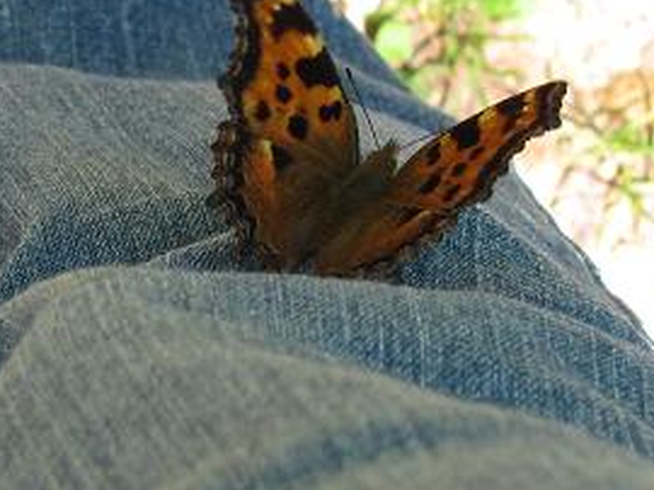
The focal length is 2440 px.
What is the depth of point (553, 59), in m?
0.465
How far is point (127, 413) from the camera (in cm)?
27.4
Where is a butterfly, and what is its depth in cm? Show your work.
Pixel: (323, 158)
Endpoints: (221, 90), (475, 202)
Size in pixels = sqrt((475 - 221)^2 + (202 - 90)^2) = 278 px
Actual size ≈ 3.7 cm
Depth = focal length * actual size / size in pixels = 2440 * 3.7 / 278 = 32.5 cm
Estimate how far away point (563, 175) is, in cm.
46.2
